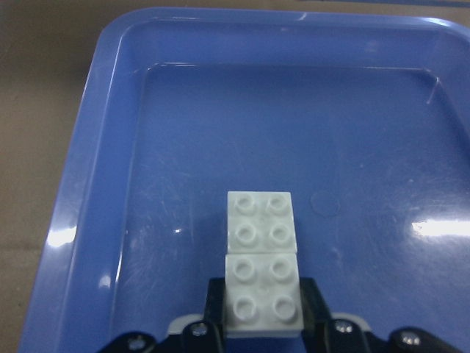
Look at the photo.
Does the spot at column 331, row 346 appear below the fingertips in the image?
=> yes
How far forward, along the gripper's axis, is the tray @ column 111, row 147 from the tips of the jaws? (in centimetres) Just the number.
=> 2.6
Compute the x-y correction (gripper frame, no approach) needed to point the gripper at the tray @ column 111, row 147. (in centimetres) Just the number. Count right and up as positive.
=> (-7.8, 7.1)
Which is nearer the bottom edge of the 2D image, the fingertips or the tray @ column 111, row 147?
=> the fingertips
